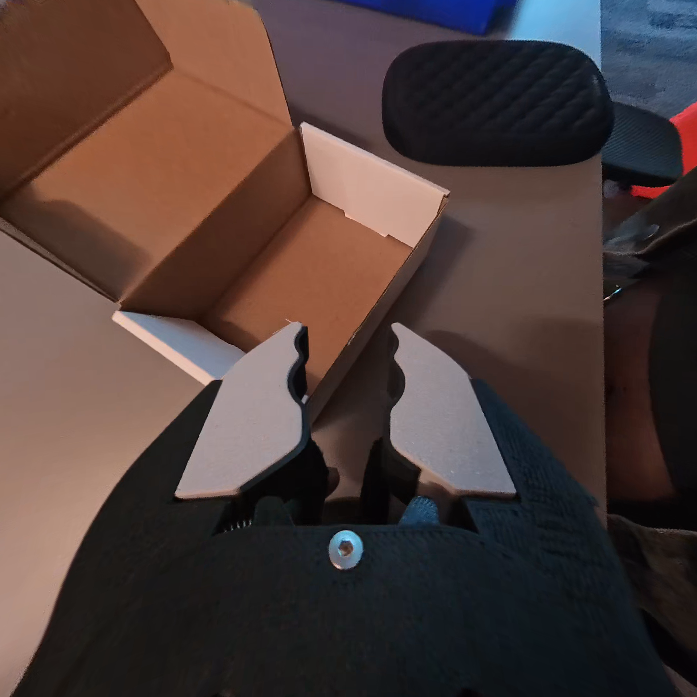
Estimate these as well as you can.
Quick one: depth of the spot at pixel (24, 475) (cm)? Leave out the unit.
17.1
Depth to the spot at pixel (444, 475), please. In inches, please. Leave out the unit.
2.6
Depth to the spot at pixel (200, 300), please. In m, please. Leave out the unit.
0.190
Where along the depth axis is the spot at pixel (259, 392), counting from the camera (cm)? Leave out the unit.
8.8
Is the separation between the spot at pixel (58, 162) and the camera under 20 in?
yes
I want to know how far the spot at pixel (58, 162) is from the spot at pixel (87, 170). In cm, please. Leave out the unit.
2.0
